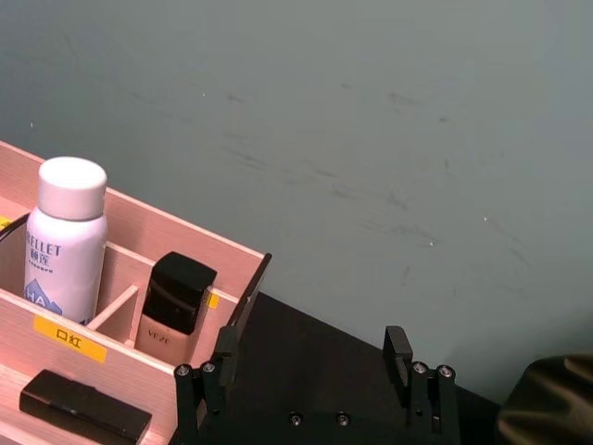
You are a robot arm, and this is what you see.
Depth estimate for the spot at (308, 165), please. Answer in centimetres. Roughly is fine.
about 43 cm
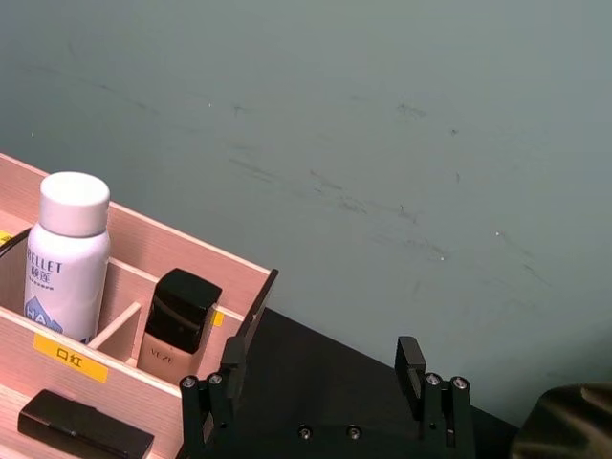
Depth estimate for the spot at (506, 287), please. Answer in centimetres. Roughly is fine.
about 42 cm
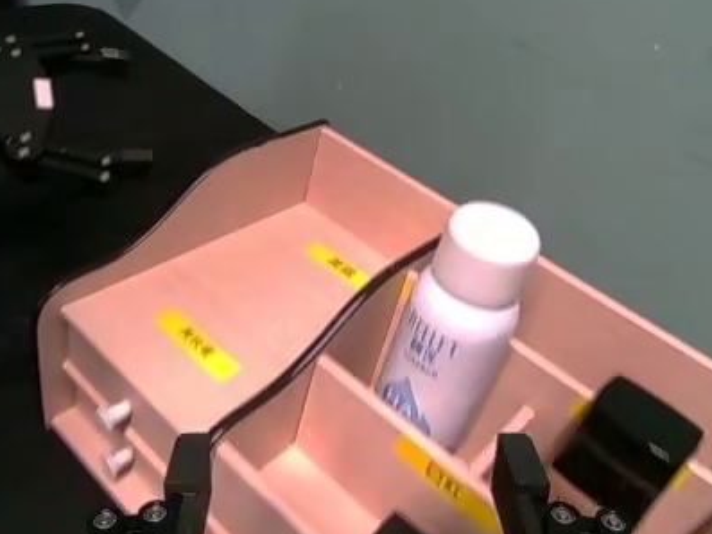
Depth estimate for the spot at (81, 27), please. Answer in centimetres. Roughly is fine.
about 77 cm
